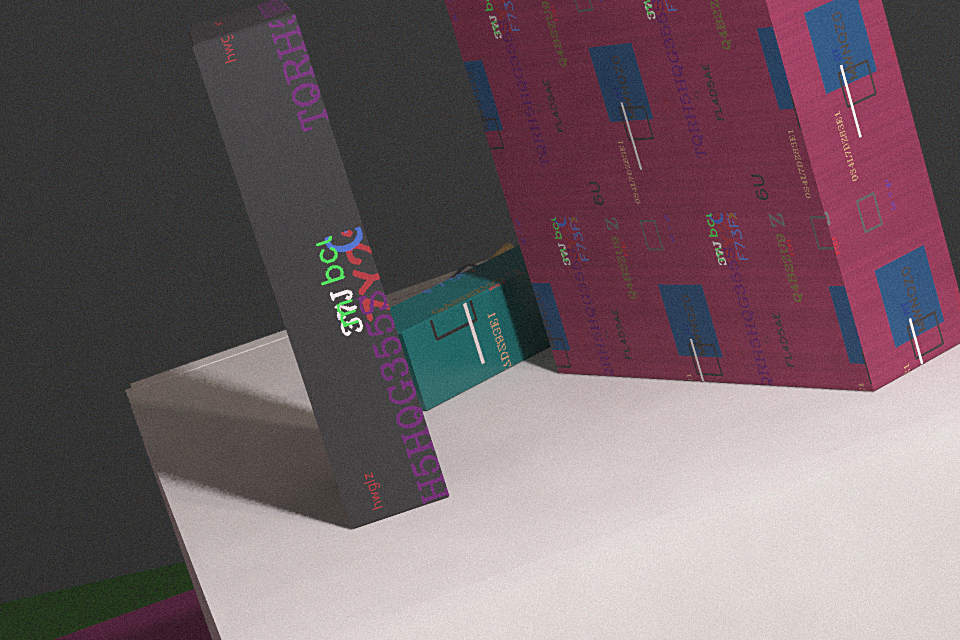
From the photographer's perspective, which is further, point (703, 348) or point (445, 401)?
point (445, 401)

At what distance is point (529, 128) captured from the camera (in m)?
1.04

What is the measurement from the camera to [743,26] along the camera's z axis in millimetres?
915

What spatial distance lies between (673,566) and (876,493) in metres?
0.07

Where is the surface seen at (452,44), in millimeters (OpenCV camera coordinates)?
(-45, -447, 4137)

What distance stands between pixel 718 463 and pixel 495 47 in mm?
222

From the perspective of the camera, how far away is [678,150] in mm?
970

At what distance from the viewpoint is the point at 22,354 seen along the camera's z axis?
444.4 cm

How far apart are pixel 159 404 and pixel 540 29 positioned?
0.35 metres

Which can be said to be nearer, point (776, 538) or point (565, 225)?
point (776, 538)

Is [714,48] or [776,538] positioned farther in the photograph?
[714,48]

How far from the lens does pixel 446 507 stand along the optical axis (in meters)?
0.96

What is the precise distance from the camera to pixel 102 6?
423.2 cm

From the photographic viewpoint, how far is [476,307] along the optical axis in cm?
111.4

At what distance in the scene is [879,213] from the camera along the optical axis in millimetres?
934

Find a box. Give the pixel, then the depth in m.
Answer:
(318, 260), 0.943 m

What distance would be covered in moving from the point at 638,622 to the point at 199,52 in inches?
10.23

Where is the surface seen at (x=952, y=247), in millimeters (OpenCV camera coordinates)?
(756, -116, 4076)
